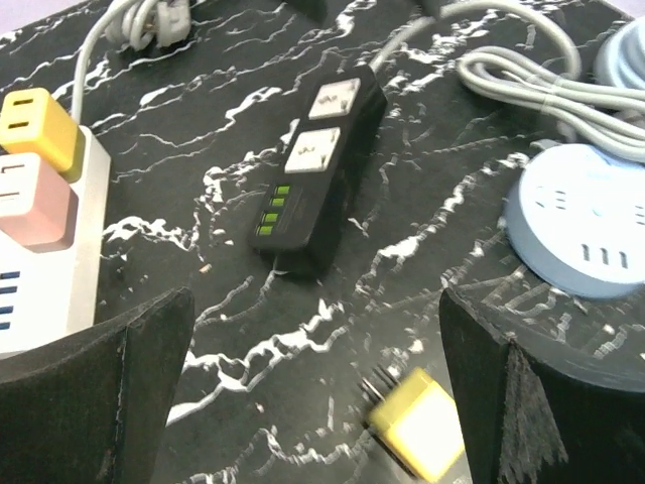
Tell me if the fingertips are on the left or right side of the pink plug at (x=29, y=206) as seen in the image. right
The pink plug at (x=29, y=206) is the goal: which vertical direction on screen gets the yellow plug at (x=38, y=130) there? down
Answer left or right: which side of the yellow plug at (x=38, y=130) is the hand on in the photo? right
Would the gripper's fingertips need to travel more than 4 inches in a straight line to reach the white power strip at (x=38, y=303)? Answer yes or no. yes
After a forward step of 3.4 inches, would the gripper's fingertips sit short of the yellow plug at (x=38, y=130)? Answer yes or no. yes
